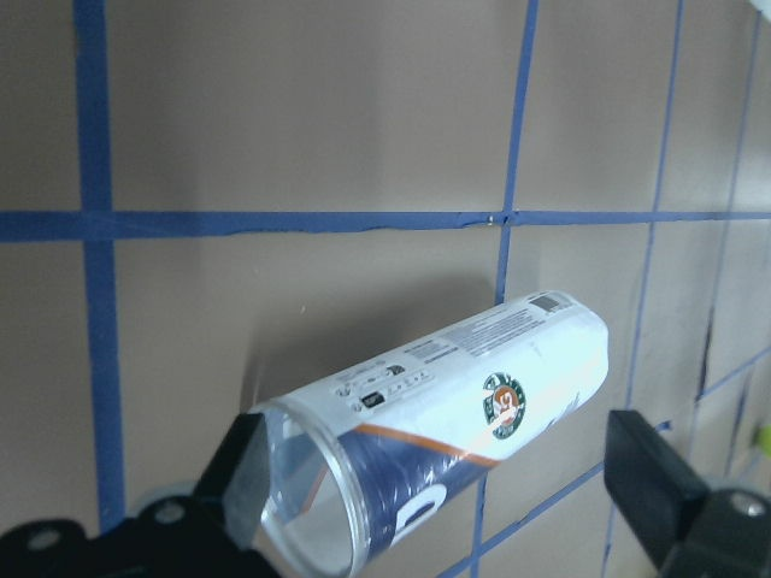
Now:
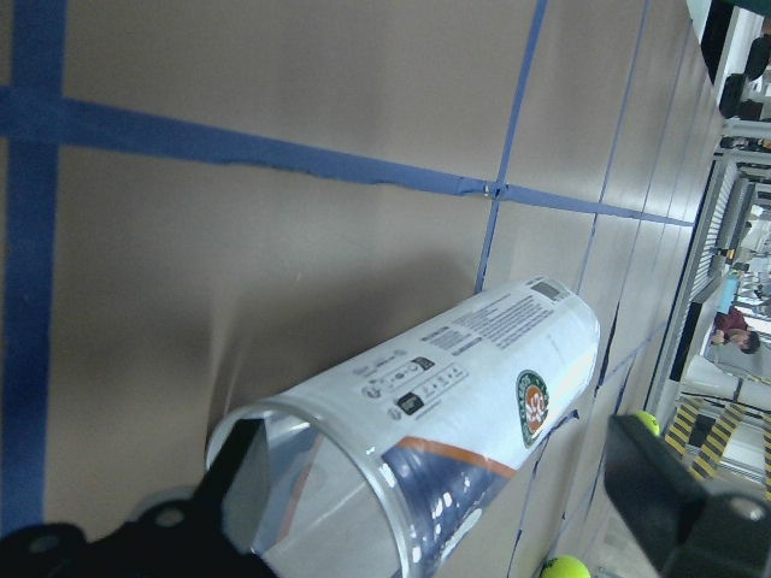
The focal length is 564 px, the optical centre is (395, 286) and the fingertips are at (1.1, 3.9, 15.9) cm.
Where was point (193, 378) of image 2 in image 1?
[224, 386]
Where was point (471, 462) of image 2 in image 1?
[424, 446]
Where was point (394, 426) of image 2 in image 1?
[353, 417]
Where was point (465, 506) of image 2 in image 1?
[419, 482]
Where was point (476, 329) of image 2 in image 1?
[456, 341]
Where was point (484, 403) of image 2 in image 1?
[444, 400]
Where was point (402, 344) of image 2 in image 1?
[387, 356]
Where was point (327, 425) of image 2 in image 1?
[301, 416]
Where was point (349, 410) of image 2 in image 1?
[322, 405]
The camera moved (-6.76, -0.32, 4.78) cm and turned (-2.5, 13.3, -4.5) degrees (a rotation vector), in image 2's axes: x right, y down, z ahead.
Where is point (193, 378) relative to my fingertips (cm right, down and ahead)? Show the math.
Match in image 1: (224, 386)
Lens distortion: small
Corrected for the turn = (224, 386) rotated by (2.5, -13.3, 4.5) degrees = (62, 350)
Parallax in x = 62 - 193 = -131 px
Pixels from centre = 62 - 395 = -333 px
Depth = (focal length · move right - pixels from centre · move ahead) / parallax = (564 · (-6.76) - (-333) · 4.78) / (-131) = (-3812.64 - (-1591.74)) / (-131) = -2220.9 / (-131) = 17.0 cm
Right of the camera = (x - centre x) · depth / focal length = (193 - 395) · 17.0 / 564 = -6.1 cm
Down from the camera = (y - centre y) · depth / focal length = (378 - 286) · 17.0 / 564 = 2.8 cm
Offset = (right, down, depth) - fingertips = (-6.1, 2.8, 17.0) - (1.1, 3.9, 15.9) = (-7.2, -1.1, 1.1) cm
Between the fingers? no
